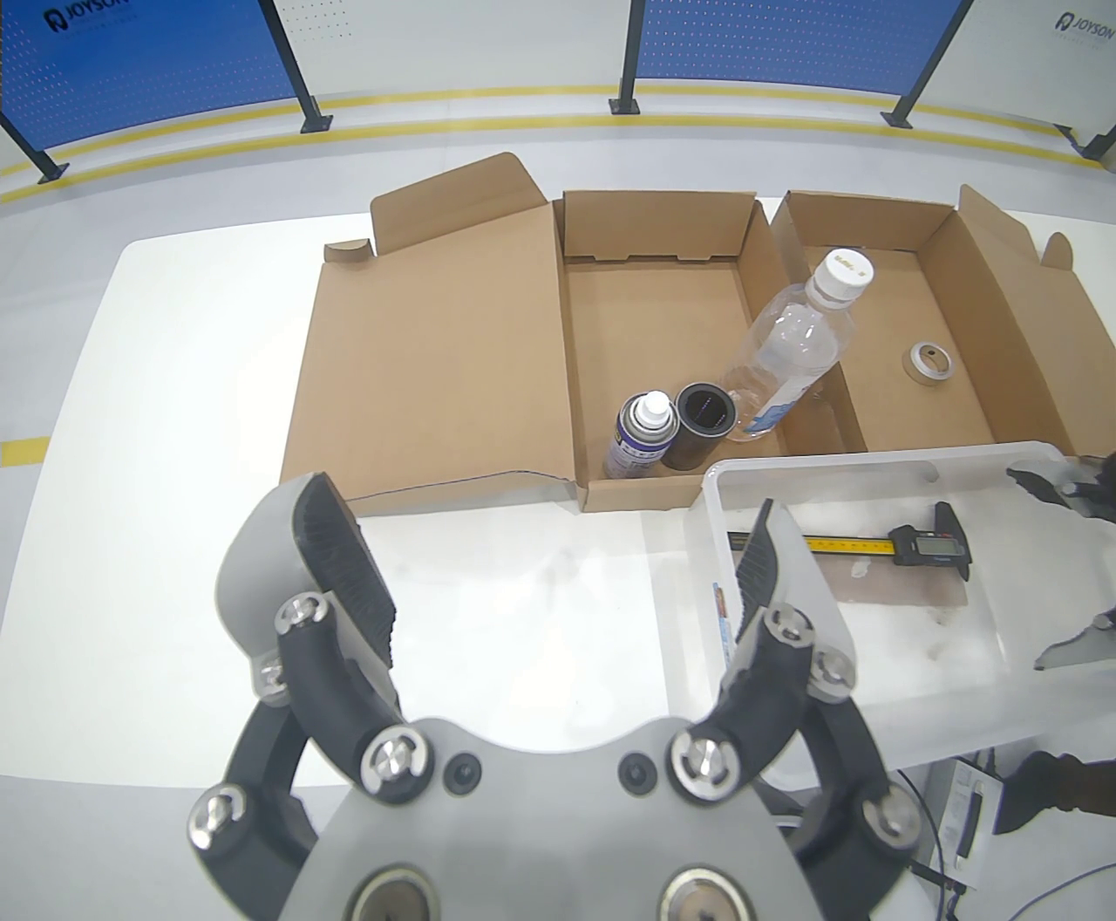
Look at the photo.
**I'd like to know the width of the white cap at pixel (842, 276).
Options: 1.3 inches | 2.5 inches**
1.3 inches

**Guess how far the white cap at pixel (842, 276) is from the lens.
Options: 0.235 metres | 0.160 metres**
0.235 metres

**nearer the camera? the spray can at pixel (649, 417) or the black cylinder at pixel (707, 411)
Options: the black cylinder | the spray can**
the spray can

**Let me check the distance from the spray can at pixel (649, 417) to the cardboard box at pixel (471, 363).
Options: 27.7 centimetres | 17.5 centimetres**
17.5 centimetres

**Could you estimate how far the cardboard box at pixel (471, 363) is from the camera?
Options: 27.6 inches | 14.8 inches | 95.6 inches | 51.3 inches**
14.8 inches

